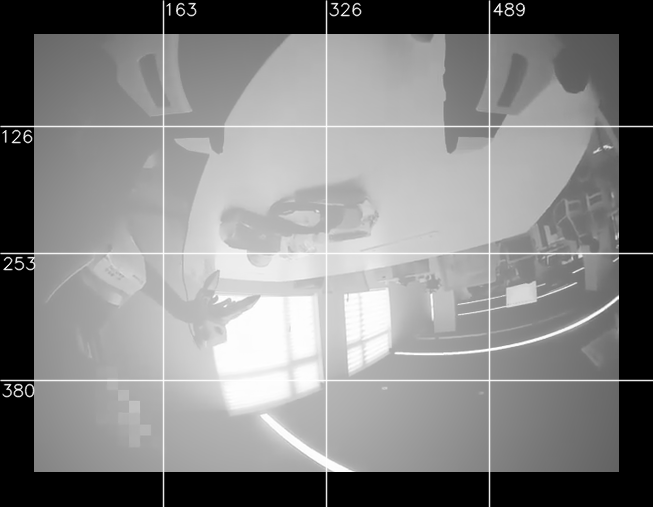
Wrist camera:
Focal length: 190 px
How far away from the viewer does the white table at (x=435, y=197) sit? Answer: 0.31 m
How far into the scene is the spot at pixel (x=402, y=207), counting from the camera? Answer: 0.35 m
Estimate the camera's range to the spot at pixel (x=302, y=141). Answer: 0.18 m
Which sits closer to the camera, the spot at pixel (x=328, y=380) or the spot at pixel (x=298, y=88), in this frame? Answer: the spot at pixel (x=298, y=88)
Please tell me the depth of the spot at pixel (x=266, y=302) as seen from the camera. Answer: 2.54 m
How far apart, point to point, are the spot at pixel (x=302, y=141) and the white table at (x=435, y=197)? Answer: 0.26 m
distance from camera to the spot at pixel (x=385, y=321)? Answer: 4.48 m
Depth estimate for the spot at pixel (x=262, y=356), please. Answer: 2.25 m
